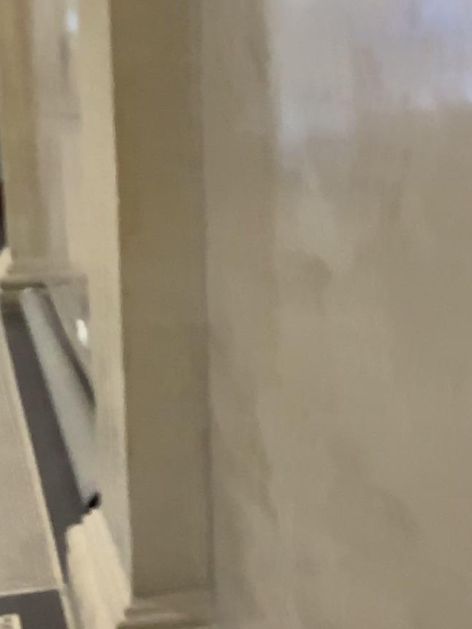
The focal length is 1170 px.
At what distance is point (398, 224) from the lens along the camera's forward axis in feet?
4.61

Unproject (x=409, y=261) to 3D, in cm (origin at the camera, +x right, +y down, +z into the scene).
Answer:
(20, -6, 138)

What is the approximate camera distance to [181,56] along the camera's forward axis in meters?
2.40

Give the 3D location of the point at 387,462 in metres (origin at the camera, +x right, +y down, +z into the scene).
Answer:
(0.19, 0.19, 1.50)

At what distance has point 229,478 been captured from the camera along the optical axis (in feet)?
7.63

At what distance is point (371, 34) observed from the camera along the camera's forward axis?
4.74 feet

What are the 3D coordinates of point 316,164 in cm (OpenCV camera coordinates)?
(12, -21, 167)

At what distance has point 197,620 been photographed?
2.67m

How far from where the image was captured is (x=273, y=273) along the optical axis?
1.92m

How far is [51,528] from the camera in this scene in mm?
3669

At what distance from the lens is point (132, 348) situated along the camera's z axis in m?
2.49

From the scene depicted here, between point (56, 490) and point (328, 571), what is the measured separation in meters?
2.35

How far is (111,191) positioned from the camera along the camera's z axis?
2402 millimetres
